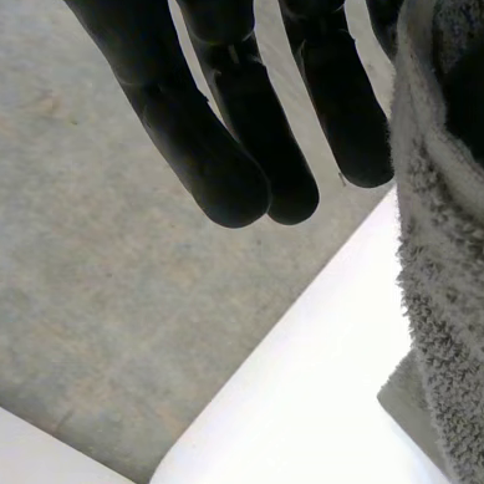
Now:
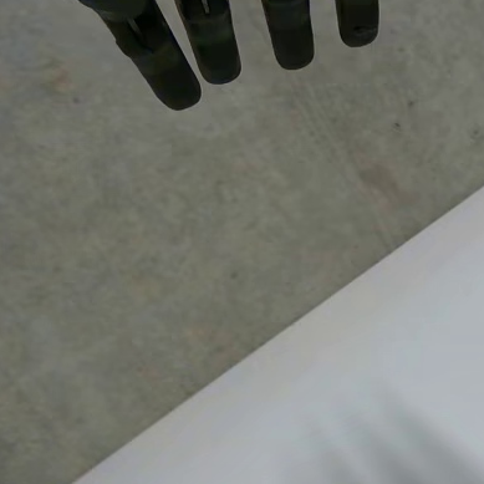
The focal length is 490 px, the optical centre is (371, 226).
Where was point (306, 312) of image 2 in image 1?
[330, 258]
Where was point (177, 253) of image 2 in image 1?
[205, 235]
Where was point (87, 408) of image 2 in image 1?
[170, 381]
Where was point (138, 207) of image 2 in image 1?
[159, 203]
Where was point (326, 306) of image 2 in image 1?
[347, 248]
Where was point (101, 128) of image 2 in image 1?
[105, 142]
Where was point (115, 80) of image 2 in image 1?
[103, 94]
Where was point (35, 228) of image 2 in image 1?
[78, 245]
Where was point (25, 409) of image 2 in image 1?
[120, 393]
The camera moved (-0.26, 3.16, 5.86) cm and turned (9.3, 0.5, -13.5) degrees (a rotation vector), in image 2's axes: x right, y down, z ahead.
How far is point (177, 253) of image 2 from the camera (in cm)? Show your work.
In image 1: (205, 235)
Lens distortion: small
Corrected for the turn = (205, 235) rotated by (-9.3, -0.5, 13.5) degrees = (192, 274)
Parallax in y = 274 - 253 = 21 px
Pixels from centre = 274 - 226 = 48 px
Depth = (focal length * move down - pixels from centre * move ahead) / parallax = (490 * 3.16 - 48 * 5.86) / 21 = (1548.4 - 281.28) / 21 = 1267.12 / 21 = 60.3 cm
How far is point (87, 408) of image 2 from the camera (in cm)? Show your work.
In image 1: (170, 381)
Lens distortion: small
Corrected for the turn = (170, 381) rotated by (-9.3, -0.5, 13.5) degrees = (111, 417)
Parallax in x = 111 - 87 = 24 px
Pixels from centre = 111 - 371 = -260 px
Depth = (focal length * move right - pixels from centre * move ahead) / parallax = (490 * (-0.26) - (-260) * 5.86) / 24 = (-127.4 - (-1523.6)) / 24 = 1396.2 / 24 = 58.2 cm
